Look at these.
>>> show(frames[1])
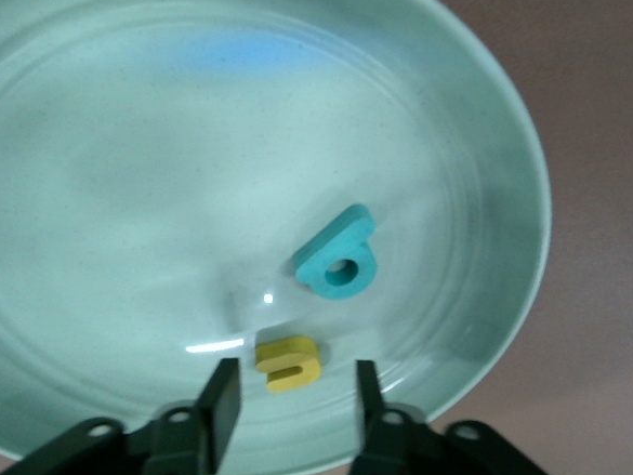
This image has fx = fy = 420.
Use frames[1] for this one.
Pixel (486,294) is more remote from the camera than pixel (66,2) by 5 centimeters.
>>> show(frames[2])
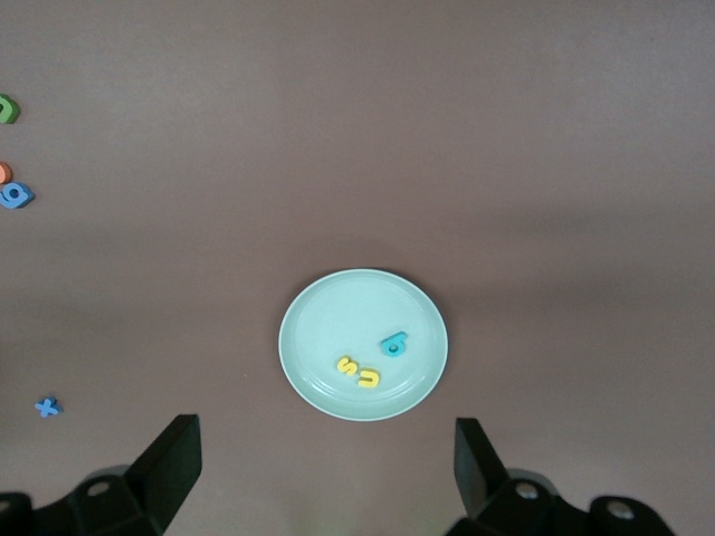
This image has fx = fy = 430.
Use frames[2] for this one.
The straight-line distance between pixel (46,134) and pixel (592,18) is 58 centimeters.
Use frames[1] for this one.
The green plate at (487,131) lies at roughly 11 centimeters from the camera.
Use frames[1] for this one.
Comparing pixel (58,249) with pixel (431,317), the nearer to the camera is pixel (58,249).
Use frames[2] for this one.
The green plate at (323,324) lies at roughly 52 centimeters from the camera.
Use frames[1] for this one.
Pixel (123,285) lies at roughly 14 centimeters from the camera.
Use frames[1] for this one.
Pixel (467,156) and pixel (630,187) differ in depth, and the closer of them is pixel (467,156).
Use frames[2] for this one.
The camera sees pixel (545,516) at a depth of 10 centimeters.
